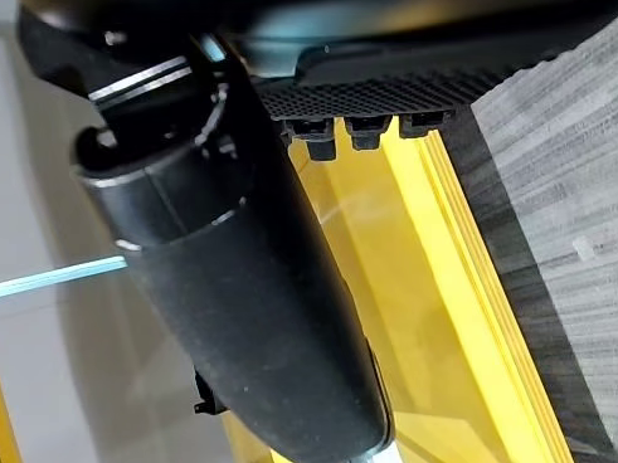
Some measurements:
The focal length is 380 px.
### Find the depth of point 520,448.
Maybe 598 mm.

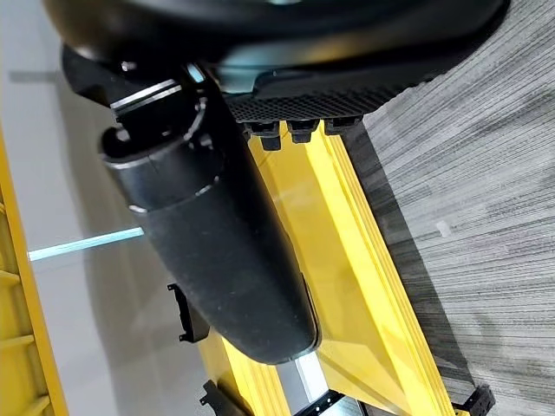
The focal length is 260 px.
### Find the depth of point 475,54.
Maybe 543 mm.

